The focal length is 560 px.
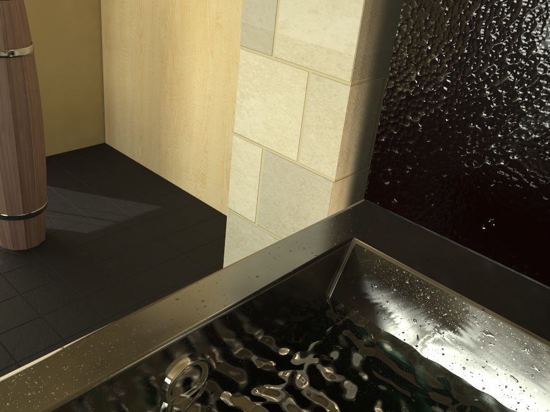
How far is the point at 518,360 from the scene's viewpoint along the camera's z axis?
3.16ft

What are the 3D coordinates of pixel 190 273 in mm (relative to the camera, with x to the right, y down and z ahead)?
(-338, 272, 2258)

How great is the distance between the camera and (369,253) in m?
1.15

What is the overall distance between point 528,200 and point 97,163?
7.64 ft

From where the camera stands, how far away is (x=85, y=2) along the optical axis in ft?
9.35

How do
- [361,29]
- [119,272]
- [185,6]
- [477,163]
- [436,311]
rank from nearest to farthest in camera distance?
1. [436,311]
2. [477,163]
3. [361,29]
4. [119,272]
5. [185,6]

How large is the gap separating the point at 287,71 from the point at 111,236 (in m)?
1.17

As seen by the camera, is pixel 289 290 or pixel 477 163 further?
pixel 477 163

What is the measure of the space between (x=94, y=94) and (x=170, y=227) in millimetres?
1055

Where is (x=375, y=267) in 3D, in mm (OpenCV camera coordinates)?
(204, 125, 1133)

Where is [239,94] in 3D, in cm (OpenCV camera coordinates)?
(-12, -38, 191)

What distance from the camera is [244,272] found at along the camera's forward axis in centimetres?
103

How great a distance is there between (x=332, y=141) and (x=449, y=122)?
0.38 metres

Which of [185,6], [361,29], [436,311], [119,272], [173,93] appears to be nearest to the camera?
[436,311]

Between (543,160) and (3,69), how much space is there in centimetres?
172

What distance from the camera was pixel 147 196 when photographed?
2774 mm

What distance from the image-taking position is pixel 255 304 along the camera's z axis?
988mm

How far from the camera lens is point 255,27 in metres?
1.77

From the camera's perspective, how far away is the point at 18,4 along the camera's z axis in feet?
6.18

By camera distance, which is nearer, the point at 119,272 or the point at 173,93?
the point at 119,272

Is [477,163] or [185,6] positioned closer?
[477,163]

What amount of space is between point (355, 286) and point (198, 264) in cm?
127

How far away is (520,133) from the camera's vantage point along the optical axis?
4.29 feet
